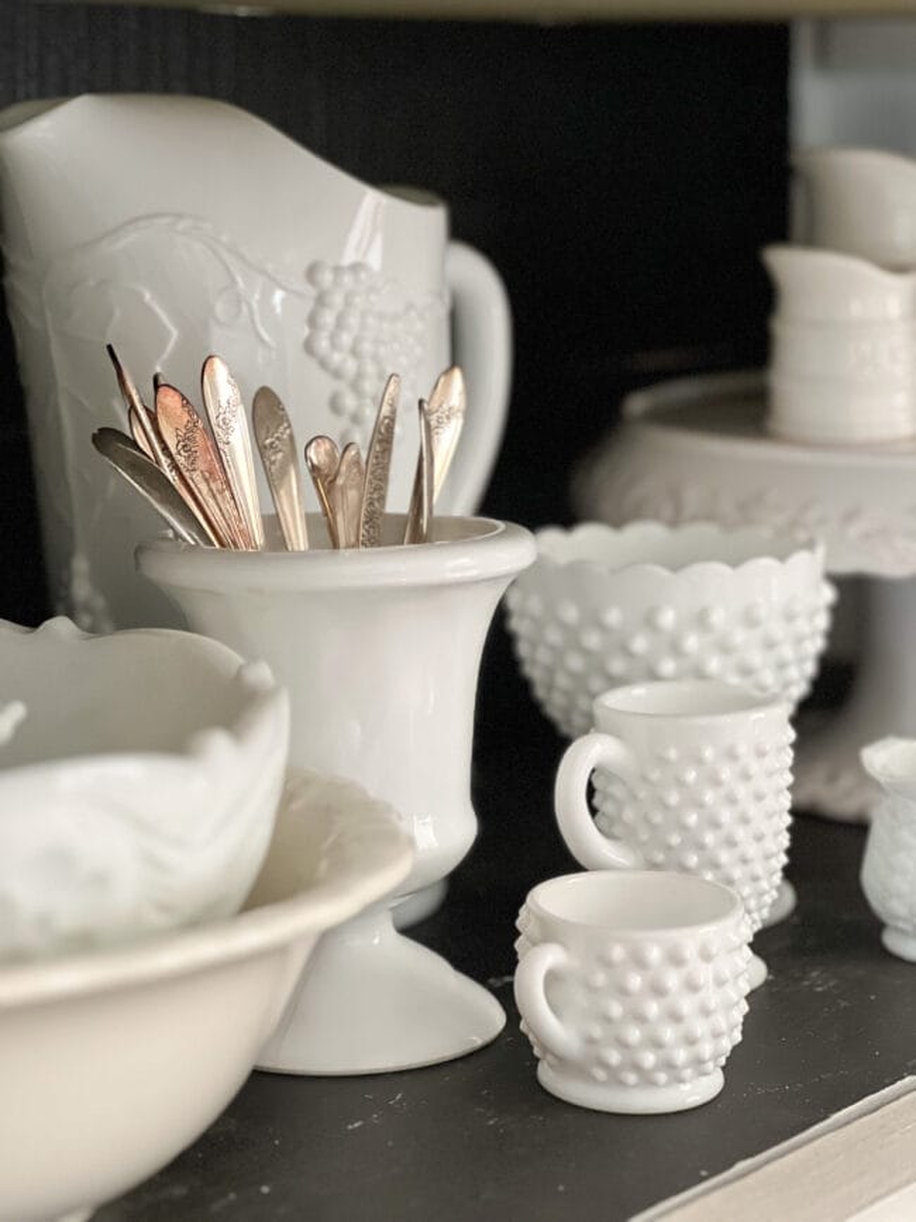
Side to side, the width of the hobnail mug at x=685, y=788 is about 8.9 centimetres.
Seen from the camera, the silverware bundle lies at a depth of 109.5 centimetres.
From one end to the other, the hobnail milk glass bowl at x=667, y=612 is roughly 13.6 centimetres.
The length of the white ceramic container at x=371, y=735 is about 20.3 centimetres.
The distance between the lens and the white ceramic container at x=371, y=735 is 107.9 centimetres.
